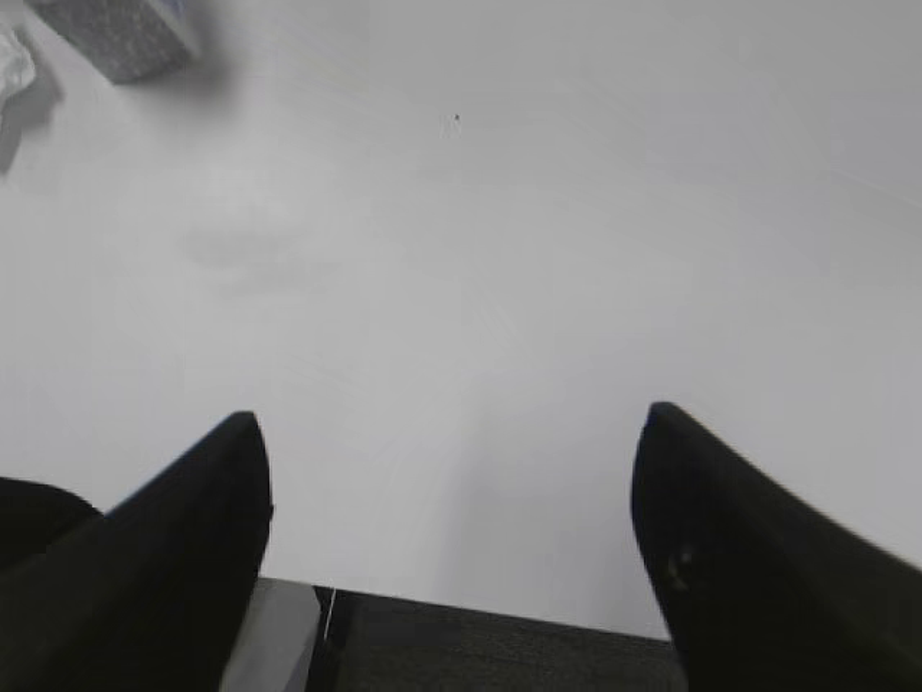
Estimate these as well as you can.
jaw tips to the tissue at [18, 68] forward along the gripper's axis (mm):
218
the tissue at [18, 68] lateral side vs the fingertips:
left
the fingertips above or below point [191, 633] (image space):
above
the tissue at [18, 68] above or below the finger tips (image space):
above
